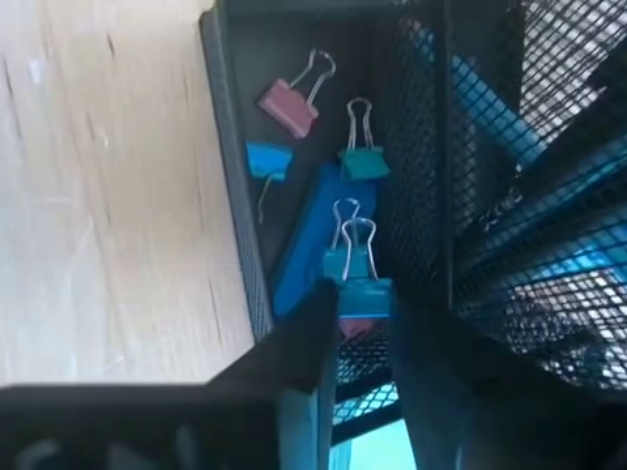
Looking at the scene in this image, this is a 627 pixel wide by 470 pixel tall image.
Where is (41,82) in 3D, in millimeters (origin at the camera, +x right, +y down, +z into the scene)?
(-64, -36, 100)

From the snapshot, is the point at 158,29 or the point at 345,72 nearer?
the point at 158,29

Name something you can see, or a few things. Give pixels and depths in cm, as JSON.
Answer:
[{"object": "organizer", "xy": [235, 196], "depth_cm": 12.1}]

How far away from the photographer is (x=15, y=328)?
11.2 centimetres

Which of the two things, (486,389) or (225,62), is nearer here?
(486,389)

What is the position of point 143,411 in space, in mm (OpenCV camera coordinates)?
(-13, 14, 33)

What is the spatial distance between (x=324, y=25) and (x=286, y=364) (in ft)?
0.327

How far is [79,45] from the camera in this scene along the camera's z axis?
3.98 inches

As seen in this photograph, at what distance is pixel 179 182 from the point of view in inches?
4.62

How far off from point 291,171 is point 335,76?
0.104 ft

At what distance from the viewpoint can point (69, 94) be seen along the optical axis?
103 millimetres

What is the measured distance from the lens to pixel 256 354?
0.066 metres

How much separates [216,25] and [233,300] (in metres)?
0.078

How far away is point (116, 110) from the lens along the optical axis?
0.352 feet

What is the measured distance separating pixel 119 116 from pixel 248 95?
1.36 inches

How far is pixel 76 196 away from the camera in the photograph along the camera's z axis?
10.9cm

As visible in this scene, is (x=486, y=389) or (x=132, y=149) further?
(x=132, y=149)

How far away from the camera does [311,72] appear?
0.124 metres
